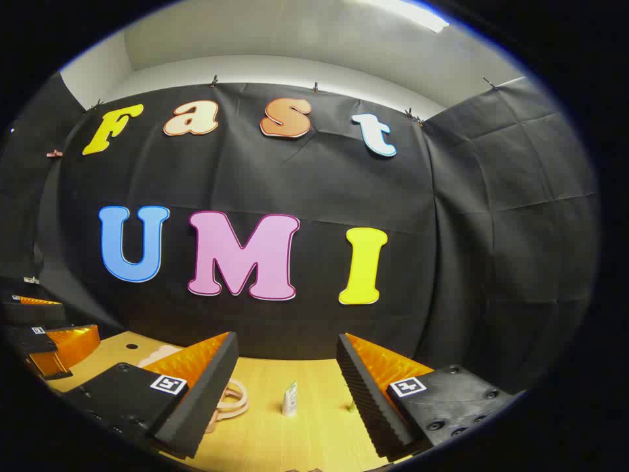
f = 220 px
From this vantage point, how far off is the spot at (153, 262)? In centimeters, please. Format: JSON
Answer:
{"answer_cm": 54.8}
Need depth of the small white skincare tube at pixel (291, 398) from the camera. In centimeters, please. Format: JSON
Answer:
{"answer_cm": 33.6}
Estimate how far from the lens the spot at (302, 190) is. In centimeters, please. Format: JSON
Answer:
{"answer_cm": 69.5}
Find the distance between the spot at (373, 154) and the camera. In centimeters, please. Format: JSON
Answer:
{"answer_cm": 79.1}
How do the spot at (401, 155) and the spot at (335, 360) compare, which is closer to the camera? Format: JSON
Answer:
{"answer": "spot at (335, 360)"}
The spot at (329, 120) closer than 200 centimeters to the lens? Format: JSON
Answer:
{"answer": true}
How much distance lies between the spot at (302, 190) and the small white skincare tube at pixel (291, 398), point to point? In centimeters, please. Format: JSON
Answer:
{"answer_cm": 69.3}
